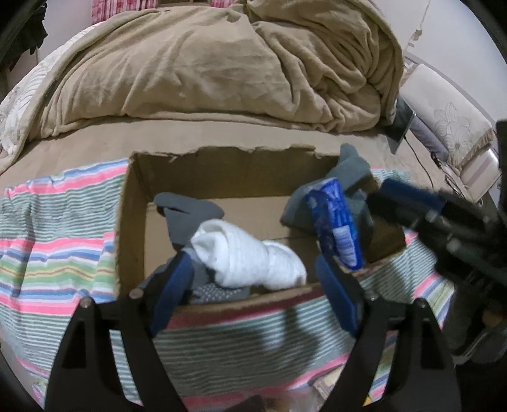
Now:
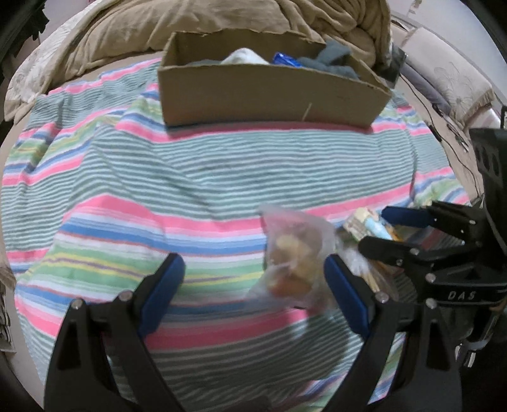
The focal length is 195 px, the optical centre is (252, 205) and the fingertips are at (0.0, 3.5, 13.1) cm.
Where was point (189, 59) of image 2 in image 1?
[156, 188]
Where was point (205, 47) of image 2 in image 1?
[176, 172]
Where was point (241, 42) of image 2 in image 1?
[225, 168]
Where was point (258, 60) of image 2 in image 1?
[237, 262]
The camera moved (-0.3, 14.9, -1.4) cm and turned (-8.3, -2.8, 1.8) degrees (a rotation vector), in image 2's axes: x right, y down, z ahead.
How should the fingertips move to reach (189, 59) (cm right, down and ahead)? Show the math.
Same point in image 1: (156, 188)
Lens distortion: too large to triangulate
Estimated depth ≈ 18.9 cm
Right of the camera ≈ -8.1 cm
Down from the camera ≈ -18.7 cm
From the fingertips = (right, down, depth) − fingertips = (-8.1, -18.7, 18.9) − (0.0, 3.5, 13.1) = (-8.1, -22.2, 5.8) cm
Between the fingers? no
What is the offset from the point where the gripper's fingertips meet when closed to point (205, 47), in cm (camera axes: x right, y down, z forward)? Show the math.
Same point in image 1: (176, 172)
Lens distortion: too large to triangulate
Estimated depth ≈ 18.1 cm
Right of the camera ≈ -5.9 cm
Down from the camera ≈ -20.0 cm
From the fingertips = (right, down, depth) − fingertips = (-5.9, -20.0, 18.1) − (0.0, 3.5, 13.1) = (-5.9, -23.5, 5.0) cm
Between the fingers? no
